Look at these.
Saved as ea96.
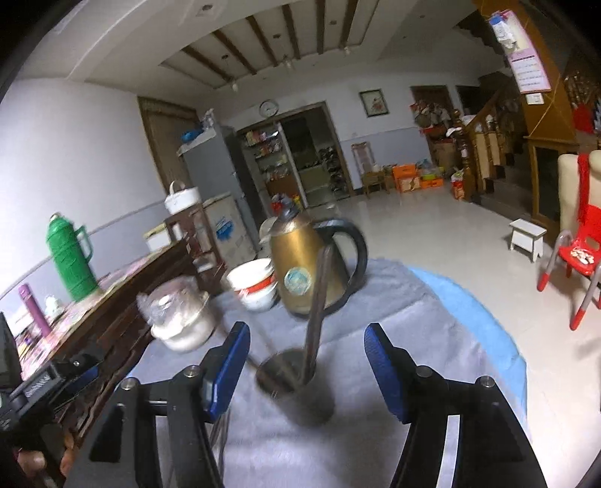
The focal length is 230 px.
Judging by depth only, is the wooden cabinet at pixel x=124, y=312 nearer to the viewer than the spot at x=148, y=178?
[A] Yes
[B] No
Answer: [A]
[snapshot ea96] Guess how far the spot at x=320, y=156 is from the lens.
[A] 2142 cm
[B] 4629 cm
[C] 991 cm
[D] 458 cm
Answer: [D]
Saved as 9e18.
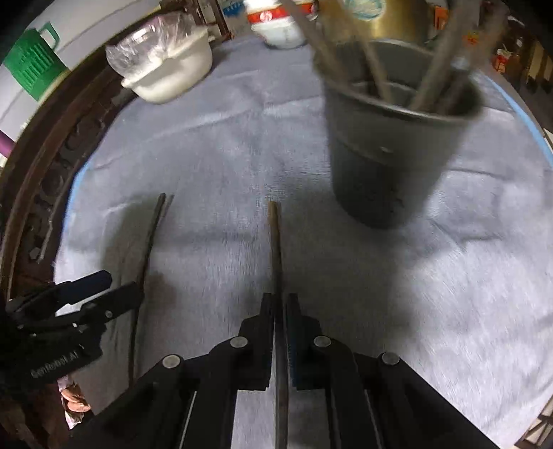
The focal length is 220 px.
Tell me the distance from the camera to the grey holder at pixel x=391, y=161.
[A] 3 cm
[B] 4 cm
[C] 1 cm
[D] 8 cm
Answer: [D]
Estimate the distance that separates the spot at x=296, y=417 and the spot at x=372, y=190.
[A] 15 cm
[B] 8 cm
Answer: [A]
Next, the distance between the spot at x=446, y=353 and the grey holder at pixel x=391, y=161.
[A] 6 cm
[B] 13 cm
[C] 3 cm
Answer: [B]
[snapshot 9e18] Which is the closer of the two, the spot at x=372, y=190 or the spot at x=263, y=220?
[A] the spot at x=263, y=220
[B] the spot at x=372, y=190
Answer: [B]
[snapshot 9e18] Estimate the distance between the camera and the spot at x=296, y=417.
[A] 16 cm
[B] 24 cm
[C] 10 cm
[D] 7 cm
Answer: [C]
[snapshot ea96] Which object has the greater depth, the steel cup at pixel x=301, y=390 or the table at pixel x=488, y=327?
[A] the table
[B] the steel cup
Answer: [A]
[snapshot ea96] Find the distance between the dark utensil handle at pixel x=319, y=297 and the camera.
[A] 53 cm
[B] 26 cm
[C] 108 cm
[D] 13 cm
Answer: [B]
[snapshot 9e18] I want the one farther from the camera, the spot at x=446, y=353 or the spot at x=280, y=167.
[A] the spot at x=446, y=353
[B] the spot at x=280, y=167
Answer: [B]
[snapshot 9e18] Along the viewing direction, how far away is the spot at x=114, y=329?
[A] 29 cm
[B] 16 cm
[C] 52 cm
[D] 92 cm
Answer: [B]
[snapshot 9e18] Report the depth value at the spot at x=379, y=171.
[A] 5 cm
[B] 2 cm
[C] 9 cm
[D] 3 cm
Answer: [C]
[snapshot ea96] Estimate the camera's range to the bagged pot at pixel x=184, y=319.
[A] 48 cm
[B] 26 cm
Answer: [A]
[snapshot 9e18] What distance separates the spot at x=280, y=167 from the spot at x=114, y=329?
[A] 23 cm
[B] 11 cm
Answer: [A]
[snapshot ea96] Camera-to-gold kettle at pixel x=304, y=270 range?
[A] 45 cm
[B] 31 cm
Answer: [A]
